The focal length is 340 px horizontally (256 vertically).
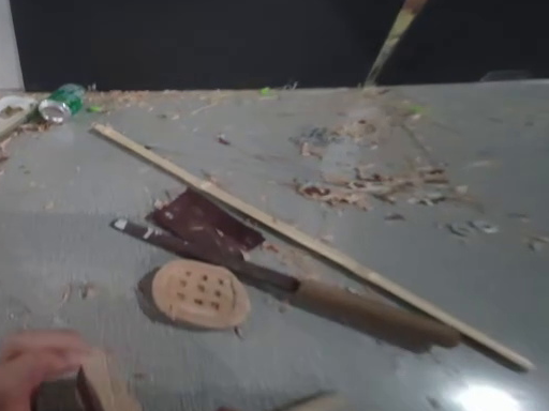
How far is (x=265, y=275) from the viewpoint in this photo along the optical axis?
0.393 metres

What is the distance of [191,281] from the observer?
0.347m

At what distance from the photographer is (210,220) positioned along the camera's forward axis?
419mm

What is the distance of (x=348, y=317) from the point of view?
1.269 ft

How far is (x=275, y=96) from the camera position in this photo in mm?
780

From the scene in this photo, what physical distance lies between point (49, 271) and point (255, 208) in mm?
270

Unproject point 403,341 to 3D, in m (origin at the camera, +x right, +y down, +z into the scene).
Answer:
(0.091, 0.149, 0.390)

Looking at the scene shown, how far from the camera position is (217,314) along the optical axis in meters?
0.326

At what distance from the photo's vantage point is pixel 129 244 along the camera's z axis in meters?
0.366

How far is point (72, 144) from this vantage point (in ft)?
1.592

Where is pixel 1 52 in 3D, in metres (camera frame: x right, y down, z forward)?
(-0.518, -0.434, 0.527)

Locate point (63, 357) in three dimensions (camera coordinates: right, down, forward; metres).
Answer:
(-0.089, 0.097, 0.142)

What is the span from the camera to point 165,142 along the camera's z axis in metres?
0.552
